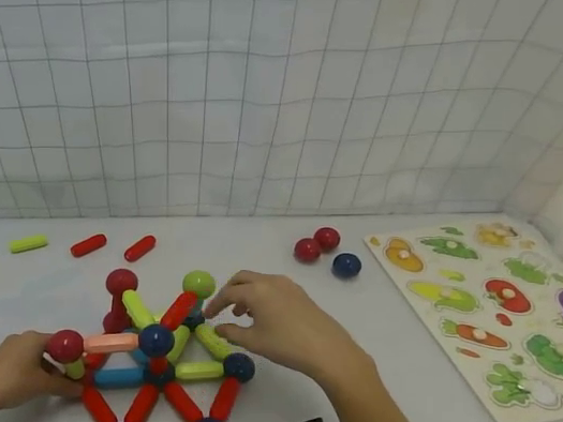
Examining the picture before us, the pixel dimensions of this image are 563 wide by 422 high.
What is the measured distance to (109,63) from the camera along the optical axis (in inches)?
21.35

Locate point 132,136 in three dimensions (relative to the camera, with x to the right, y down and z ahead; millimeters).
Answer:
(-184, -105, 624)

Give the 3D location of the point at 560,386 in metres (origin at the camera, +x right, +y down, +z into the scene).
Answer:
(0.281, 0.203, 0.629)

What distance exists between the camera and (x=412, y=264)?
737 mm

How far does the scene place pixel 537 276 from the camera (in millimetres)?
756

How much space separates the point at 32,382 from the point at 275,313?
0.235 metres

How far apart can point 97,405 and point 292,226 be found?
39.5 centimetres

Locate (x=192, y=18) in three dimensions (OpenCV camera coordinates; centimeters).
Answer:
(-9.2, -22.5, 53.6)

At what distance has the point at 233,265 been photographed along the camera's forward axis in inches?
27.33

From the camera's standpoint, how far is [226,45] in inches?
22.29

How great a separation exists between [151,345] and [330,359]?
0.533 feet

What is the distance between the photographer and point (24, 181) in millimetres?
638

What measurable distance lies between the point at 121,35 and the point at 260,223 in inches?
14.13

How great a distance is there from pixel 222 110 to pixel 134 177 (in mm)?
158

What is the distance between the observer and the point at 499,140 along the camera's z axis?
2.476 feet

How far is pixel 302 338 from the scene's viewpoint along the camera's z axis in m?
0.410

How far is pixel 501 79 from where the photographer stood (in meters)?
0.693

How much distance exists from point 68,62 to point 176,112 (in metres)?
0.142
